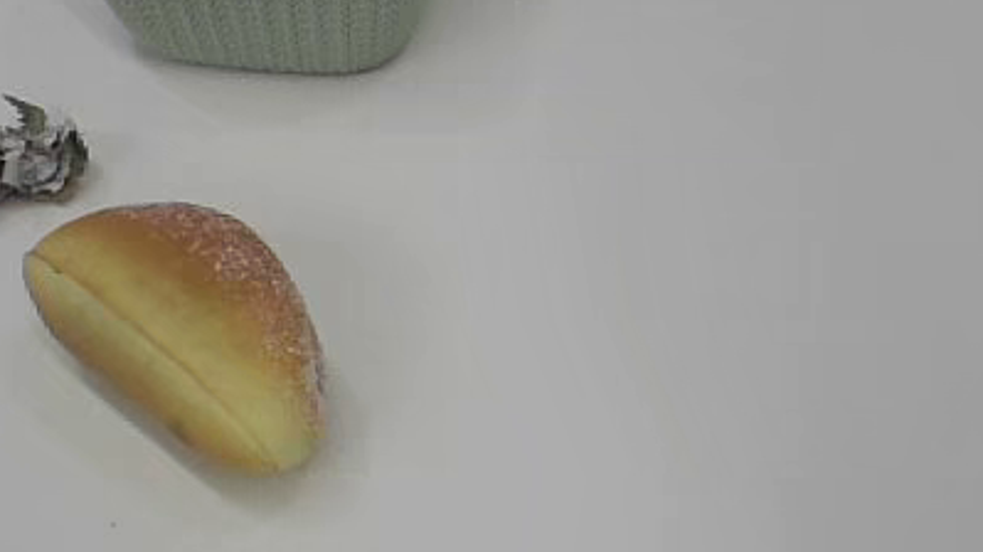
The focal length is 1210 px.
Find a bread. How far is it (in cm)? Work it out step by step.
Location: (181, 331)
Edges: (75, 220), (324, 426)
Size in pixels = sqrt((324 - 75)^2 + (426 - 220)^2) = 323 px
Physical size ≈ 10.3 cm
Distance from the camera = focal length * physical size / size in pixels = 1210 * 10.3 / 323 = 38.6 cm
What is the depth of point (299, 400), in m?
0.364
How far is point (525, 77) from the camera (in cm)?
52.1
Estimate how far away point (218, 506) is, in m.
0.390
